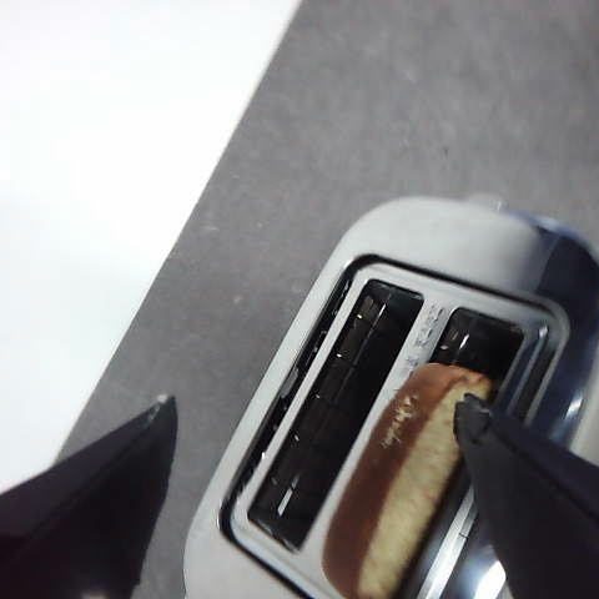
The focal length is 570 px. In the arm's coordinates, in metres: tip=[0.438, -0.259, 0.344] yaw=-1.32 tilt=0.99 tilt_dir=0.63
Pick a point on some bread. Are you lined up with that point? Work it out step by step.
Bread: at (411, 456)
Going straight down, the gripper lands at: (562, 558)
Error right in the image: about -0.023 m
Error up in the image: about 0.022 m
Image right, in the arm's axes = (cos(yaw), sin(yaw)) = (cos(-1.32), sin(-1.32)) = (0.248, -0.969)
Image up, in the arm's axes = (-sin(yaw), cos(yaw)) = (0.969, 0.248)
Move = error right * image right + error up * image up = -0.023 * (0.248, -0.969) + 0.022 * (0.969, 0.248) = (0.016, 0.028) m
Goal = tip + move = (0.438, -0.259) + (0.016, 0.028) = (0.454, -0.231) m
Distance to move = sqrt(0.016^2 + 0.028^2) = 0.032 m
Lined up (within 0.02 m)? 0.032 >= 0.02, so no
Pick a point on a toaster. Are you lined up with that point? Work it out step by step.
Toaster: at (486, 287)
Going straight down, the gripper lands at: (562, 558)
Error right in the image: about 0.018 m, after correcting for the viewing angle (in raw pixels, the point is left of the landing spot)
Error up in the image: about 0.103 m
Image right, in the arm's axes = (cos(yaw), sin(yaw)) = (cos(-1.32), sin(-1.32)) = (0.248, -0.969)
Image up, in the arm's axes = (-sin(yaw), cos(yaw)) = (0.969, 0.248)
Move = error right * image right + error up * image up = 0.018 * (0.248, -0.969) + 0.103 * (0.969, 0.248) = (0.104, 0.008) m
Goal = tip + move = (0.438, -0.259) + (0.104, 0.008) = (0.542, -0.251) m
Distance to move = sqrt(0.104^2 + 0.008^2) = 0.104 m
Lined up (within 0.02 m)? 0.104 >= 0.02, so no
